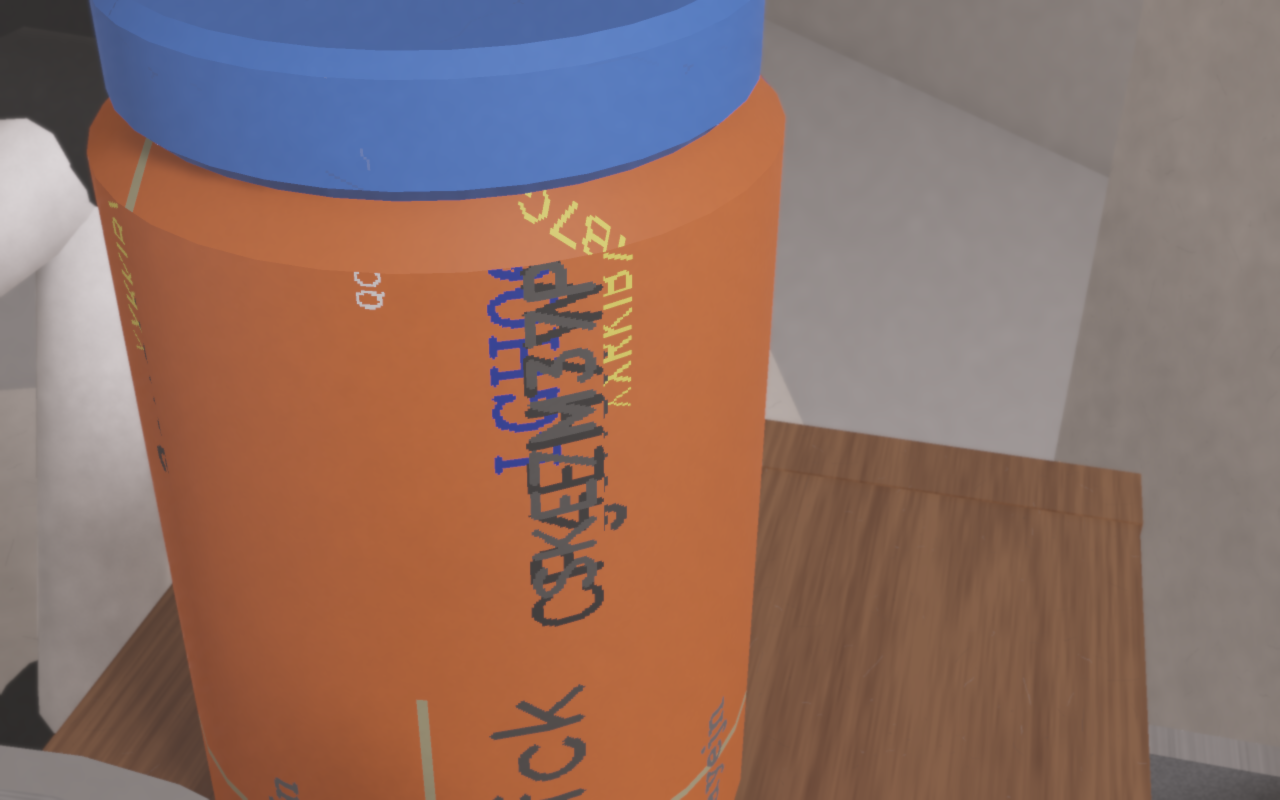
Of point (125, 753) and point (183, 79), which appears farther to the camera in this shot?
point (125, 753)

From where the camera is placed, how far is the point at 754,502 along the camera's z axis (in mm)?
196

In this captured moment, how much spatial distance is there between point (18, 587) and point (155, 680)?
0.940 m

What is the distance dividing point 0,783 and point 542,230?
78 mm

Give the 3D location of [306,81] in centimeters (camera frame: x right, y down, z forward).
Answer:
(-3.0, -2.9, 13.9)

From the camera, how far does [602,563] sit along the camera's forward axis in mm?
171

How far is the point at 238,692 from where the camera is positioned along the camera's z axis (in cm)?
18.8

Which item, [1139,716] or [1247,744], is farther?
[1247,744]

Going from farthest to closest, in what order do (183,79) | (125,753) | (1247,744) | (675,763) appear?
(1247,744) > (125,753) > (675,763) > (183,79)

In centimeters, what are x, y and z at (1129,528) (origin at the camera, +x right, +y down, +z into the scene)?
(9.2, 2.4, 29.0)

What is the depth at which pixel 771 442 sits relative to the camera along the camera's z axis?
0.311m

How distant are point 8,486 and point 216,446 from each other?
1143 millimetres

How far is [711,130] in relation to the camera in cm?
16.2

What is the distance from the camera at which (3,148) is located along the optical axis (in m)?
0.623

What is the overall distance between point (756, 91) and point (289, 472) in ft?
0.220

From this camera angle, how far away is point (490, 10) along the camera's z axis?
5.84 inches

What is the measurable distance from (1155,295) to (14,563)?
3.121 feet

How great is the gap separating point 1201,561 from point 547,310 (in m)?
1.248

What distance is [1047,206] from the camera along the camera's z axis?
3.443 m

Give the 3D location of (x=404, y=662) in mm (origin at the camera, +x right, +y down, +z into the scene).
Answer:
(-26, 29, 173)

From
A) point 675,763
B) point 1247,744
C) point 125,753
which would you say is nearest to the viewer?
point 675,763

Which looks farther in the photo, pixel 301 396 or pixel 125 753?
pixel 125 753

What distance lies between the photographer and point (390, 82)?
0.139 metres
